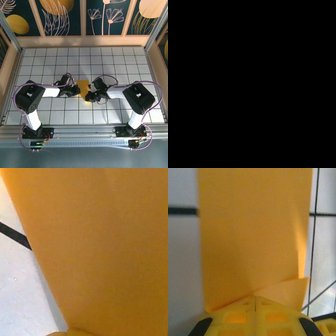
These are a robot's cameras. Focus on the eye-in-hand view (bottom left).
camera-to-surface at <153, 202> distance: 6 cm
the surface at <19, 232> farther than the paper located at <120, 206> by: 3 cm
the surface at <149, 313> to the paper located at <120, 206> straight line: 3 cm
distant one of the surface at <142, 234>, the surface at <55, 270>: the surface at <55, 270>
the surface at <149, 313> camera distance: 7 cm
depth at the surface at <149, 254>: 7 cm
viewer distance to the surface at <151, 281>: 7 cm
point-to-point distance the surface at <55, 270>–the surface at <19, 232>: 2 cm
